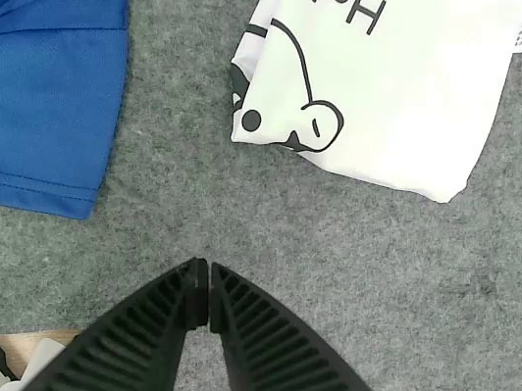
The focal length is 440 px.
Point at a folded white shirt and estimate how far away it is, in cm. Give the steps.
Position in the image: (397, 73)
Edge pixels: (251, 18), (502, 87)
Apparent size = sqrt((502 - 251)**2 + (87 - 18)**2) = 260 px
Real size ~ 14.1 cm
Distance from the camera = focal length * real size / apparent size = 440 * 14.1 / 260 = 23.9 cm
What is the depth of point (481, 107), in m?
0.240
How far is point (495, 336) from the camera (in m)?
0.311
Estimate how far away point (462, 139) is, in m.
0.240
